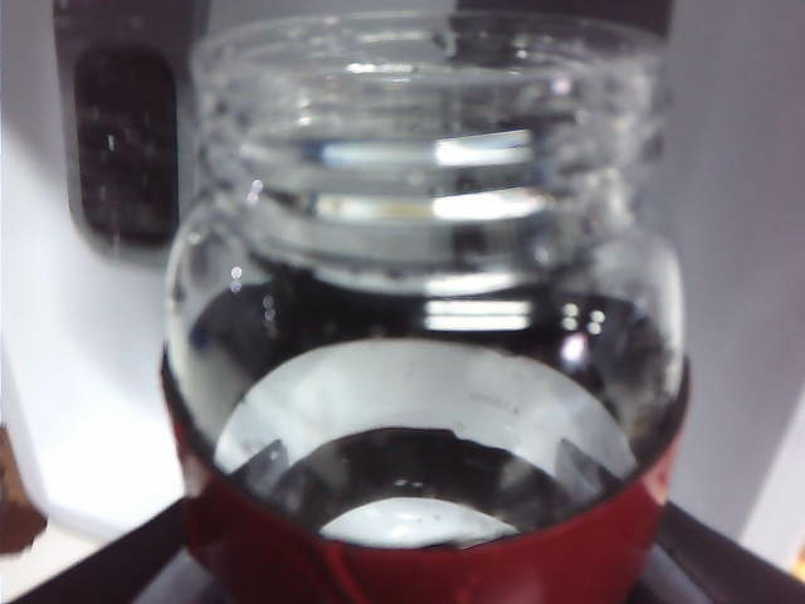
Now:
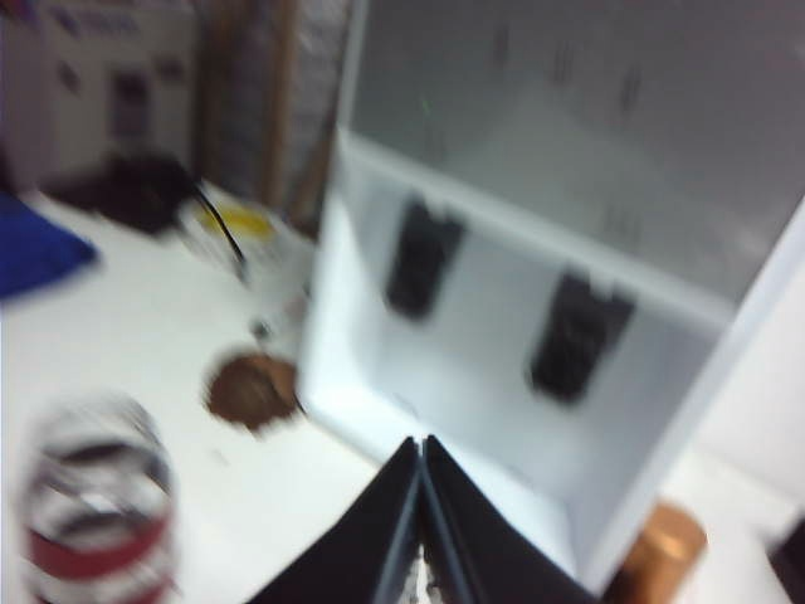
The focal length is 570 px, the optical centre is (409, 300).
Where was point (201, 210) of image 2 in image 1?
out of view
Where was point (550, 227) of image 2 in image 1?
out of view
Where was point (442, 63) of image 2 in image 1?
out of view
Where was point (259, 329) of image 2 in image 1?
out of view
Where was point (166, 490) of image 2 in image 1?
out of view
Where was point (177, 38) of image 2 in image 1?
out of view
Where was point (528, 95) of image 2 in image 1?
out of view
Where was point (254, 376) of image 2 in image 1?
out of view
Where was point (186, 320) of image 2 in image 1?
out of view
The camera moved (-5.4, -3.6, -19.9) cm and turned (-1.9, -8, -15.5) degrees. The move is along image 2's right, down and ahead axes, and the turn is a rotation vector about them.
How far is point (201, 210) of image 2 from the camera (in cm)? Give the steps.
Match in image 1: out of view, so can't triangulate
Depth ≈ 66.9 cm
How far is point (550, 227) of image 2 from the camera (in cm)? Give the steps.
Match in image 1: out of view, so can't triangulate
Depth ≈ 28.6 cm
